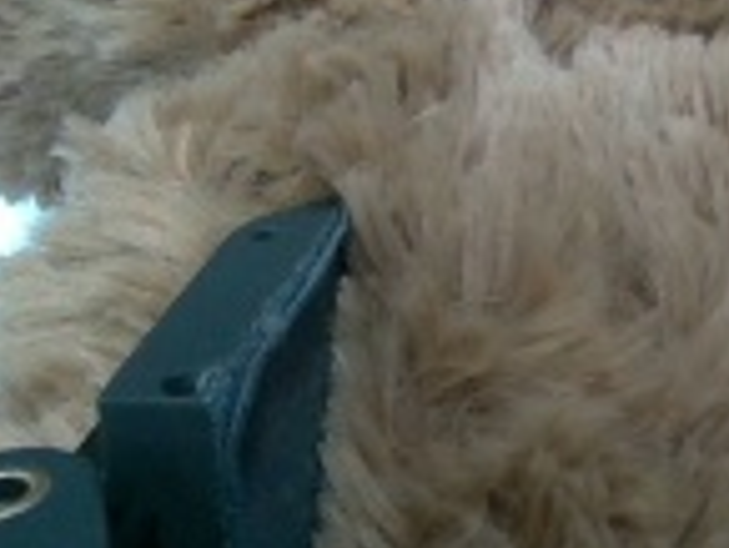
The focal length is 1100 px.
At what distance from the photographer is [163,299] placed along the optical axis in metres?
0.102

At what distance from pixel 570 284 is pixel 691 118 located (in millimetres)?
21

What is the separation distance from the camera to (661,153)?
96 mm

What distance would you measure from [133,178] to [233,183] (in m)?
0.012

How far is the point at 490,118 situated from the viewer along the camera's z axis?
101 millimetres

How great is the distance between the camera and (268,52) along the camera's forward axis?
0.394 feet

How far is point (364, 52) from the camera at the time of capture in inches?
4.43

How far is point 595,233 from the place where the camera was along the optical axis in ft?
0.308

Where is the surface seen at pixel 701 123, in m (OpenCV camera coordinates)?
(0.031, -0.014, 0.097)

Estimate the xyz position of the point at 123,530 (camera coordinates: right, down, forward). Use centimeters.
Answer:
(-1.4, 1.5, 7.1)

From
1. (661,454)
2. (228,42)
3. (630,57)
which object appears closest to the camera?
(661,454)

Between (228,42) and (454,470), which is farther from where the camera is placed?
(228,42)

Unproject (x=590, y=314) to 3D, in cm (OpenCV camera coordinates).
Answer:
(1.9, 0.3, 9.2)

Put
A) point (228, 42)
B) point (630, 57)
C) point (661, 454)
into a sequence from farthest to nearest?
1. point (228, 42)
2. point (630, 57)
3. point (661, 454)

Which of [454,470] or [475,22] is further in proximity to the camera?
[475,22]

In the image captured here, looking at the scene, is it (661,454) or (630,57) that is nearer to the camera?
(661,454)

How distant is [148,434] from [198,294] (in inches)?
0.68

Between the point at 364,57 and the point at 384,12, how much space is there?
0.011 meters

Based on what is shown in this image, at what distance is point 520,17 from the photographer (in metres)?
0.118

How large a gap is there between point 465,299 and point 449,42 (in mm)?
31

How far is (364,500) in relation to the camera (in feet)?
0.298

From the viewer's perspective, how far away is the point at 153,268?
0.344 ft
